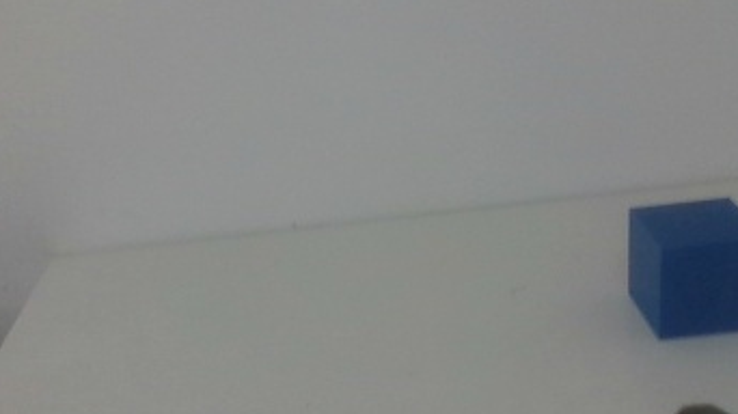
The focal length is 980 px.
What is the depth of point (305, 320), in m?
0.55
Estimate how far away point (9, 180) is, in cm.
63.0
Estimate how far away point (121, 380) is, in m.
0.51
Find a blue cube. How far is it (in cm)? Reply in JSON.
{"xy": [700, 246], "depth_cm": 45.8}
